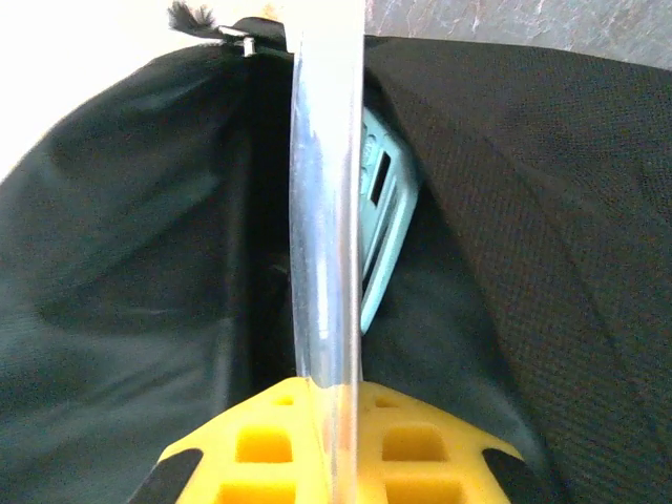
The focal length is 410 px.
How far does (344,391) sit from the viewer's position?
6.2 cm

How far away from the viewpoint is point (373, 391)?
8.5 cm

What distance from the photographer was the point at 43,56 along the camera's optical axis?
39.5cm

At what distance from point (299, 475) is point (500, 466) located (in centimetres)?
2.9

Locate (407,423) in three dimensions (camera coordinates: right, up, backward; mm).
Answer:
(12, -31, -72)

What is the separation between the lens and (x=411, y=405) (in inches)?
3.08

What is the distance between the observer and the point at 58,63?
1.335ft

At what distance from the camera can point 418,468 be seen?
2.33 inches

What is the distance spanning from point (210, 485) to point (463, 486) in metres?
0.035

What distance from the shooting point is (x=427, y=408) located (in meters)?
0.077

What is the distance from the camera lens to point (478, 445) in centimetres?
6.4

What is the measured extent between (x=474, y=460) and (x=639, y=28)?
6.94 inches

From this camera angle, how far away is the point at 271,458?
0.230 ft

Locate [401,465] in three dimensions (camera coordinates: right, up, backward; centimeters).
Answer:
(0.9, -3.2, -6.0)

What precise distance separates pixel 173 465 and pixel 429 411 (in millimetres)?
44

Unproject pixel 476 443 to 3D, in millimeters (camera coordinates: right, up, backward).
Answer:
(22, -31, -65)
